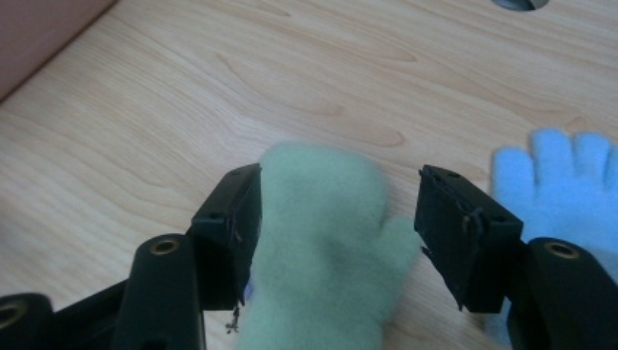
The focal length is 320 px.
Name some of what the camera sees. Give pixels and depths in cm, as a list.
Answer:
- fuzzy pale-green mitten [321,241]: 16.0 cm
- table [219,94]: 20.7 cm

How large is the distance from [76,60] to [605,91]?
1.163ft

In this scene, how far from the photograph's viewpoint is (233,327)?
0.151m

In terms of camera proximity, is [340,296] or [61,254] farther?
[61,254]

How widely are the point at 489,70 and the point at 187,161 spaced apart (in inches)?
7.99

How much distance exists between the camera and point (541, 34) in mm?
222

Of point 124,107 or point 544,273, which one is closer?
point 544,273

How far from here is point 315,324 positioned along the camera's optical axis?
143mm

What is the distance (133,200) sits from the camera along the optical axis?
0.583 ft

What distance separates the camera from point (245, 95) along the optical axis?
8.11 inches

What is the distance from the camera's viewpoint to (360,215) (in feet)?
0.541

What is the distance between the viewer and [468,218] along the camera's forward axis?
0.074 metres

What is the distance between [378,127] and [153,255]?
0.156m

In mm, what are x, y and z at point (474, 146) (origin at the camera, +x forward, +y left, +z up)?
(186, -98, 17)

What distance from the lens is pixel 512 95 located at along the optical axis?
0.201 metres

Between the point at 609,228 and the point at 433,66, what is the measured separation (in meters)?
0.131

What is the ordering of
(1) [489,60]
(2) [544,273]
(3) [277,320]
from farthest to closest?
(1) [489,60]
(3) [277,320]
(2) [544,273]

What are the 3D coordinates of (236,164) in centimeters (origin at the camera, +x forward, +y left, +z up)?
(18.6, 4.2, 0.6)
